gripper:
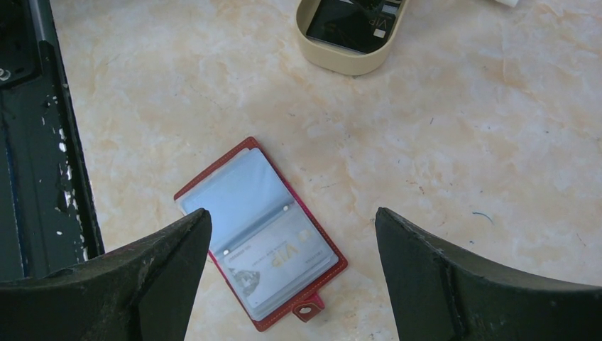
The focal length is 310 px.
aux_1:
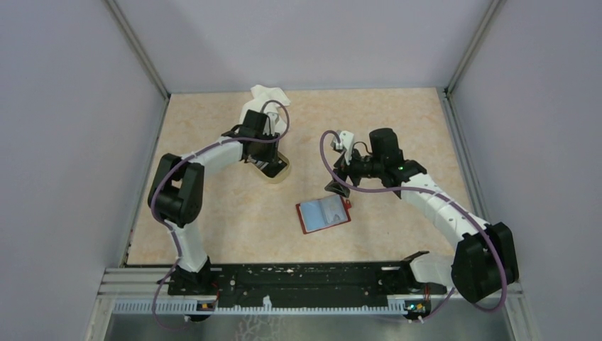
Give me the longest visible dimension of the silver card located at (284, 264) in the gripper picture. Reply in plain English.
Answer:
About 9.2 cm, I think.
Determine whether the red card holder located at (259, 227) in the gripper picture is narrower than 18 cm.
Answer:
yes
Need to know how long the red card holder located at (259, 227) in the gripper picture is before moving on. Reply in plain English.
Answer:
17.7 cm or so.
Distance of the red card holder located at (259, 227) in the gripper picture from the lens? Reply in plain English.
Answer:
Maybe 29.1 cm.
